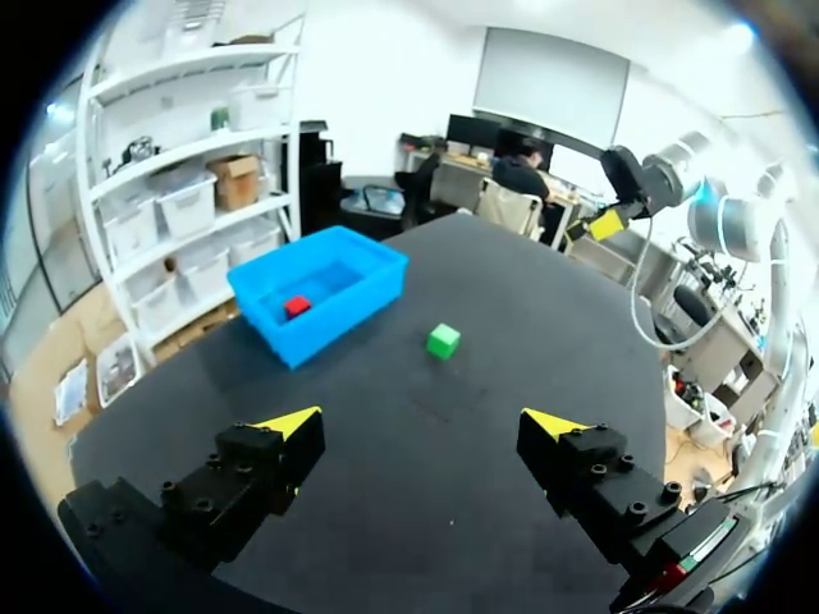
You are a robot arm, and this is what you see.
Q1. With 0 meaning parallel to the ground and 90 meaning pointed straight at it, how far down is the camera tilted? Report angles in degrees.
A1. Approx. 39 degrees.

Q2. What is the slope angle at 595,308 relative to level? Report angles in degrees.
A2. Approx. 0 degrees.

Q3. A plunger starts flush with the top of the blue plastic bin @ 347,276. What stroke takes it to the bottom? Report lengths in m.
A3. Approx. 0.069 meters.

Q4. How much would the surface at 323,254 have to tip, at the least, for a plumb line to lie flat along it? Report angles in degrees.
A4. Approx. 4 degrees.

